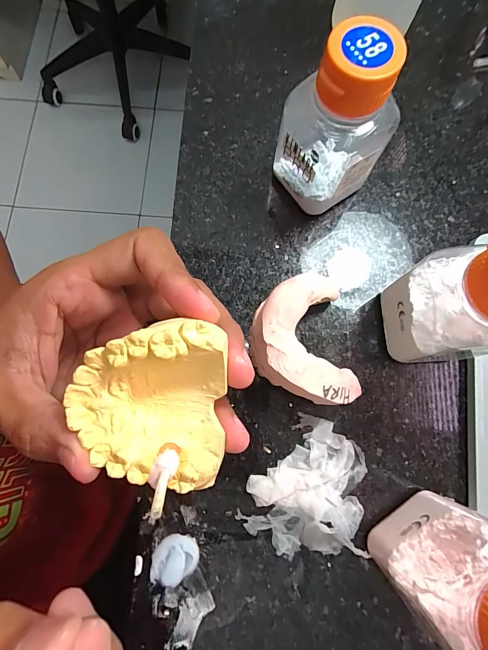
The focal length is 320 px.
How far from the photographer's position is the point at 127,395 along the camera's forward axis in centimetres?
11.2

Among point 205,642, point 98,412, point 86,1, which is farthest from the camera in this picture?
point 86,1

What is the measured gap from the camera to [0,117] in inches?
47.98

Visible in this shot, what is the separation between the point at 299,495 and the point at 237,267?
4.64 inches

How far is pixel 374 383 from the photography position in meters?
0.17

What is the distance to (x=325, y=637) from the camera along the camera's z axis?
140 millimetres

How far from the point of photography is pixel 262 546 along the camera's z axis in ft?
0.48

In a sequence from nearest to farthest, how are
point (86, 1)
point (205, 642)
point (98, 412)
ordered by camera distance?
point (98, 412) → point (205, 642) → point (86, 1)

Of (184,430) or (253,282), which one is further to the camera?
(253,282)

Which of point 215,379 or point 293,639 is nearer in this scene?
point 215,379

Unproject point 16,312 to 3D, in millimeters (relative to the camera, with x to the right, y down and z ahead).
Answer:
(-94, -5, 131)

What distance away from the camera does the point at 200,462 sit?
0.358ft

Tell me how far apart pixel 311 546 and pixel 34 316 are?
15.7 cm

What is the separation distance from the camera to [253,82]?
20.6cm

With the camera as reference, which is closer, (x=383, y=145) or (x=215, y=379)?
(x=215, y=379)

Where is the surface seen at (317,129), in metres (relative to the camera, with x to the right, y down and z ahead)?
(0.031, -0.084, 0.143)

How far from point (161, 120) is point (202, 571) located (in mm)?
1326

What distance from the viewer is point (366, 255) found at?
182 millimetres

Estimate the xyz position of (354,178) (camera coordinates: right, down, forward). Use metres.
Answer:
(0.055, -0.073, 0.167)

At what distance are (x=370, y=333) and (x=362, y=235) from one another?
0.06 m

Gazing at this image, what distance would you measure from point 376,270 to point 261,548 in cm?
15.0

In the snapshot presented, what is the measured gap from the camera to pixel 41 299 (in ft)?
0.42

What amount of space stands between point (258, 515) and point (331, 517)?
0.108ft
